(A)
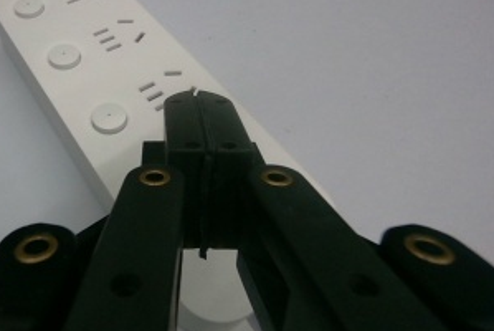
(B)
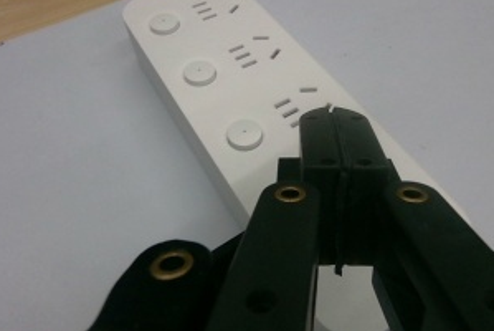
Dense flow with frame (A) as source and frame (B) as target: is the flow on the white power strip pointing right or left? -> right
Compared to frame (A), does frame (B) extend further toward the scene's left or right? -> left
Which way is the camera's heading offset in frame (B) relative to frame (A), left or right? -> left
